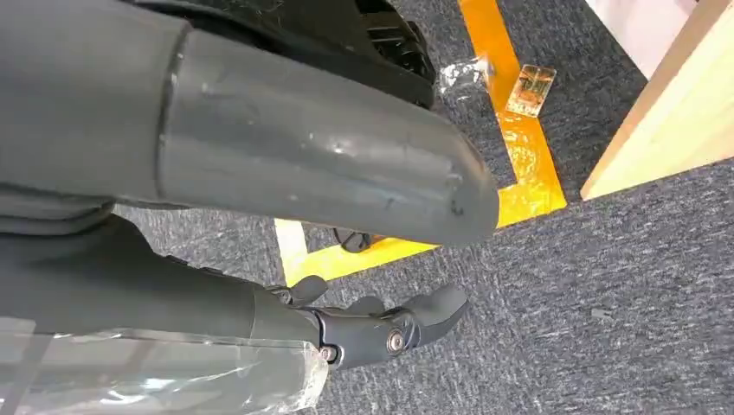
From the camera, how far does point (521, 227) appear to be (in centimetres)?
59.4

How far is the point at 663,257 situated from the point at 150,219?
102.5 centimetres

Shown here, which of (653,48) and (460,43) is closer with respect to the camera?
(653,48)

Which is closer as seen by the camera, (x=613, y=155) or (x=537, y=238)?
(x=613, y=155)

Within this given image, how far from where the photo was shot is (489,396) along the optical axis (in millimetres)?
579

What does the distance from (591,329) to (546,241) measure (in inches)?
5.49

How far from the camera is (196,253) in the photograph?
0.849 meters

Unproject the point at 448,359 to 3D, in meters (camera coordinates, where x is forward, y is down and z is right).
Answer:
(0.611, 0.244, 0.133)

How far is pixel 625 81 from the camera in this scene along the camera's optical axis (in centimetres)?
56.8

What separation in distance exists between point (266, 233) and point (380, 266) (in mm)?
264

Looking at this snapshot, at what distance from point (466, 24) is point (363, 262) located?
18.66 inches

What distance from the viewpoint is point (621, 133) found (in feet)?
1.048

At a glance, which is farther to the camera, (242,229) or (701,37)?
(242,229)

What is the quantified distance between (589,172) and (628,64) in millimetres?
178

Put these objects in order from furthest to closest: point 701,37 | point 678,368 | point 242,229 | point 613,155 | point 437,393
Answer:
point 242,229
point 437,393
point 678,368
point 613,155
point 701,37

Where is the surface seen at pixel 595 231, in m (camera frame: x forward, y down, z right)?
(0.554, 0.031, 0.340)

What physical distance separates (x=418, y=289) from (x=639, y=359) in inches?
12.79

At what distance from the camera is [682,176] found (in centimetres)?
52.3

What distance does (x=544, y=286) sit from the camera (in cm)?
57.0

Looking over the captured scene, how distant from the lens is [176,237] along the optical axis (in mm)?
872

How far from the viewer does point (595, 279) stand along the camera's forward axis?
54.6cm

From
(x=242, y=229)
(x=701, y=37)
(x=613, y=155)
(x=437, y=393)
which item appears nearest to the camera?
(x=701, y=37)

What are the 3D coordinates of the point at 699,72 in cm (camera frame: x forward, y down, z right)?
(21.3, -7.9, 19.1)
